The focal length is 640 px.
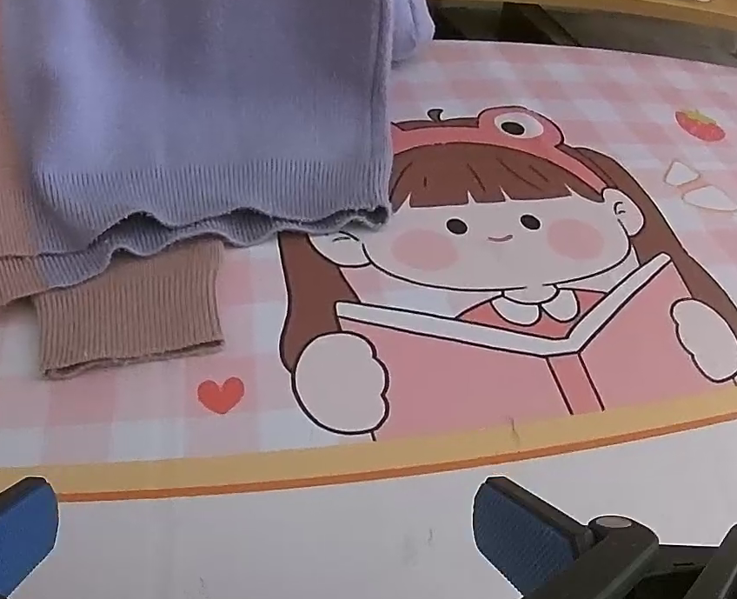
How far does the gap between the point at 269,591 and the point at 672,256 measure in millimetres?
231

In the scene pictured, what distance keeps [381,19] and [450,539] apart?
223mm

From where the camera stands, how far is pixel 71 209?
255mm

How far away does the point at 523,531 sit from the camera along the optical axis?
0.354ft

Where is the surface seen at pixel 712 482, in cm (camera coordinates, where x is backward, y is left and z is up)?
(-20.3, -12.5, -6.2)

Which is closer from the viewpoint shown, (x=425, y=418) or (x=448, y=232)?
(x=425, y=418)

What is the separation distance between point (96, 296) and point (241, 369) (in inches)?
2.68

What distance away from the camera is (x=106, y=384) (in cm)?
21.9

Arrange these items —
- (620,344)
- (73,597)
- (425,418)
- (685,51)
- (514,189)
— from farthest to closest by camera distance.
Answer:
1. (685,51)
2. (514,189)
3. (620,344)
4. (425,418)
5. (73,597)

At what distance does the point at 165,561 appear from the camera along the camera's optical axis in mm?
176

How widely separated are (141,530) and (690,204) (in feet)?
1.000

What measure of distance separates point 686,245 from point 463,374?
5.78 inches

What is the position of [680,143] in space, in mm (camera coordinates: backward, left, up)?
(-362, -196, 96)

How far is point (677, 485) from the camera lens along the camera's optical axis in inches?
7.98

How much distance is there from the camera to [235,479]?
0.647 feet

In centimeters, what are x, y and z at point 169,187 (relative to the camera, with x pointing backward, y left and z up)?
(-28.2, 8.9, 5.2)

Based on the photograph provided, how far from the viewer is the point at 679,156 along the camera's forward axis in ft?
1.153

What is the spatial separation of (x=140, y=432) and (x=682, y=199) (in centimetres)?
29.1

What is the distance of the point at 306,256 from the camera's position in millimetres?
272

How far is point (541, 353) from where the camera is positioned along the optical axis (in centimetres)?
24.1

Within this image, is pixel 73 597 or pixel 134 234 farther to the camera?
pixel 134 234

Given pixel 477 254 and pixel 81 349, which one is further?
pixel 477 254

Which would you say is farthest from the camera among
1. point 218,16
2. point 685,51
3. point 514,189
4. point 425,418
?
point 685,51
